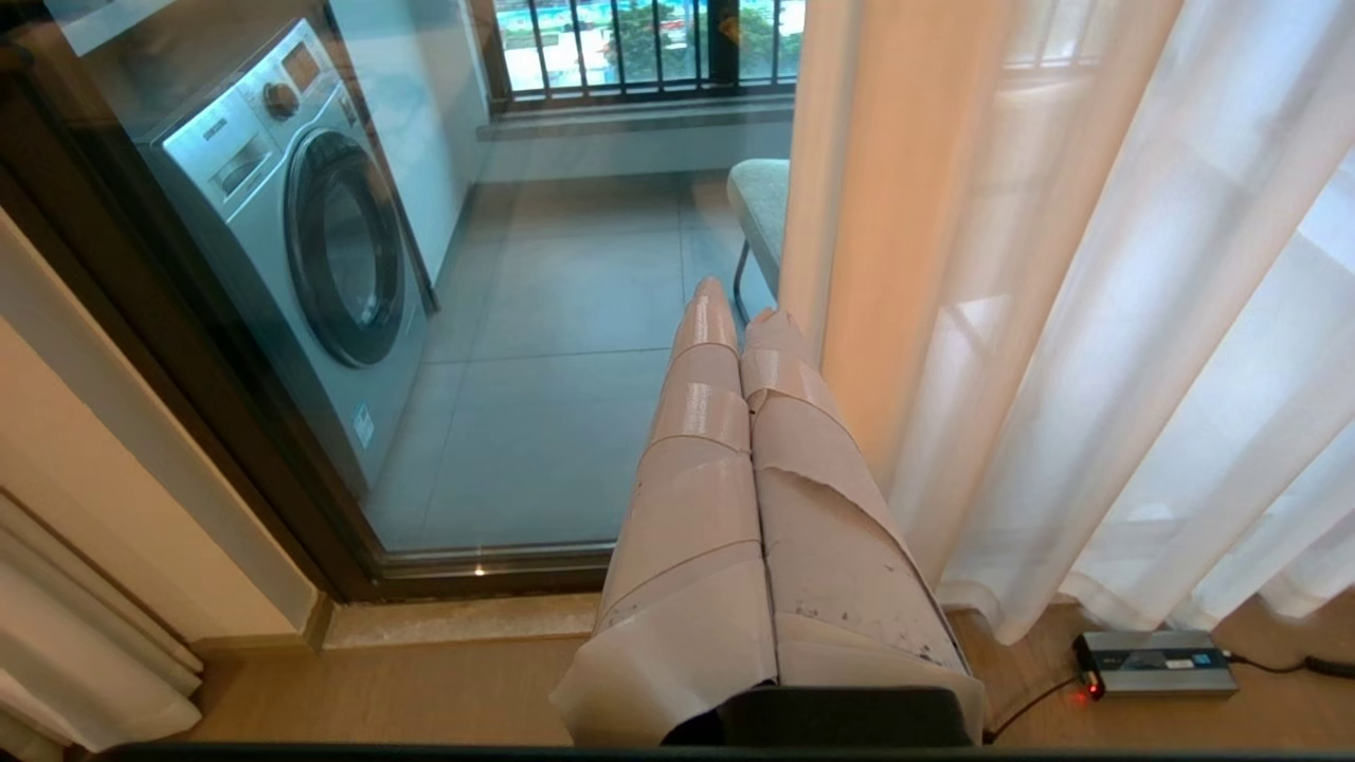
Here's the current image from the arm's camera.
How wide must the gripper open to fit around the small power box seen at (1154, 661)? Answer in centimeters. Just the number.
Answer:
10.3
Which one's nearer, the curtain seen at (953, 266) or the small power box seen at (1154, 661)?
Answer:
curtain
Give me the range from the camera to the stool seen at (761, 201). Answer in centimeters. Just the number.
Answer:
77.4
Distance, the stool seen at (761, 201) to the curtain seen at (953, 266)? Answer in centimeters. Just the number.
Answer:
22.5
